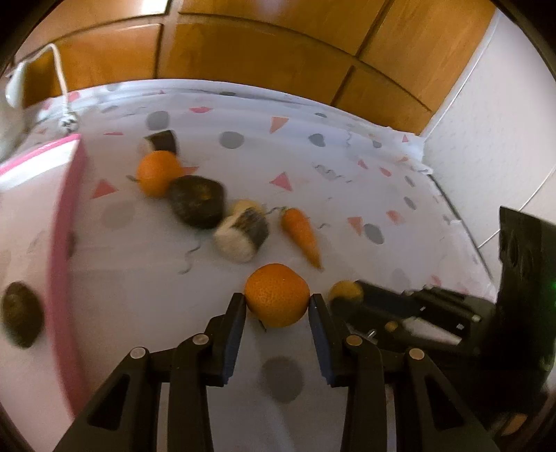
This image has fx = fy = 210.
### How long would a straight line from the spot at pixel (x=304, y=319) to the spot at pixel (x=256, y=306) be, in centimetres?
4.7

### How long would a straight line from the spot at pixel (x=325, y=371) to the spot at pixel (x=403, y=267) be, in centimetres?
19.4

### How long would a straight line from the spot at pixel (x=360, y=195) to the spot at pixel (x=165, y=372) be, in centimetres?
28.0

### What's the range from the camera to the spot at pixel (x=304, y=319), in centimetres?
14.4

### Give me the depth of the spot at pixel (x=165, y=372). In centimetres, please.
6.2

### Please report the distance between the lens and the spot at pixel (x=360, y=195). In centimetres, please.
26.6

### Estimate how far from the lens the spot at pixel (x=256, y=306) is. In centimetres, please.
11.3

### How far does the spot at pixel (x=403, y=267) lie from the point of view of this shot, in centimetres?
21.4

